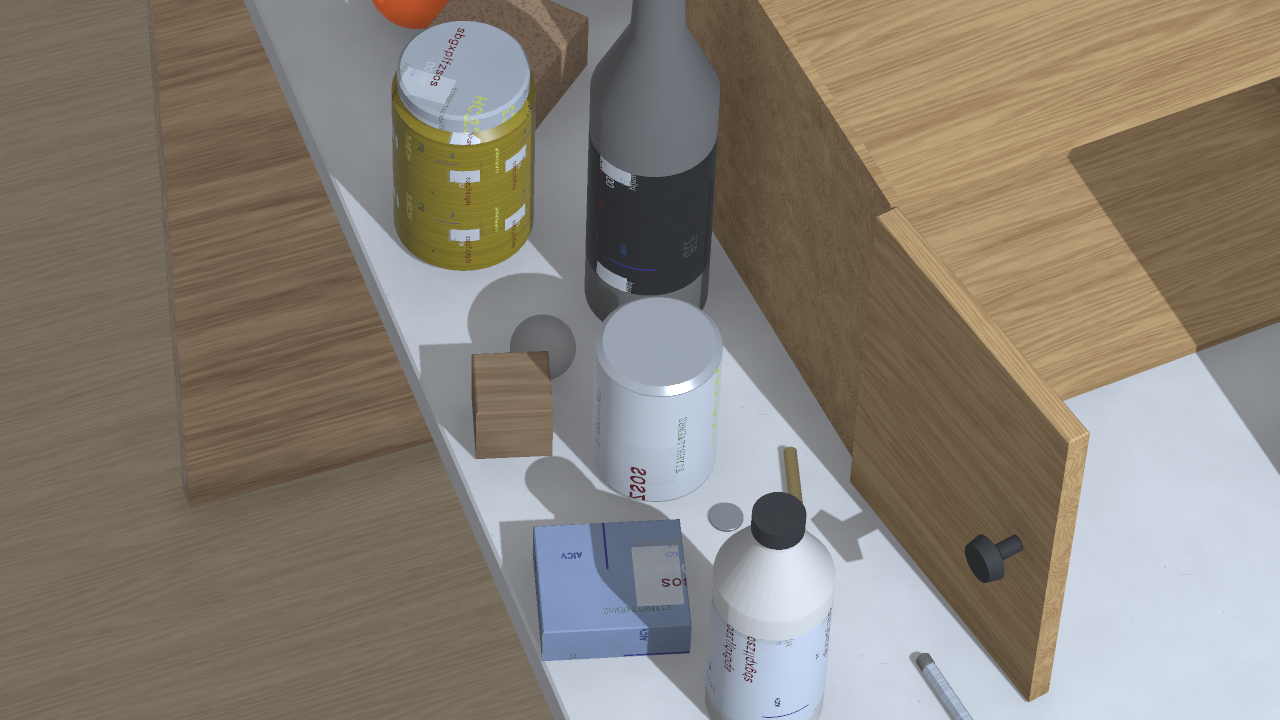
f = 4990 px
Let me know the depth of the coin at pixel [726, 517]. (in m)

Depth: 2.95 m.

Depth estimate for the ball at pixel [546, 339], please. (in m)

The camera is 2.98 m from the ball at pixel [546, 339].

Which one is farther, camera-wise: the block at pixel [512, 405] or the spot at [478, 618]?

The spot at [478, 618] is deeper.

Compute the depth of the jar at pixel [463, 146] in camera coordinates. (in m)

2.96 m from the camera.

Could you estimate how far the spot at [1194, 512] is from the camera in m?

That's 2.96 m.

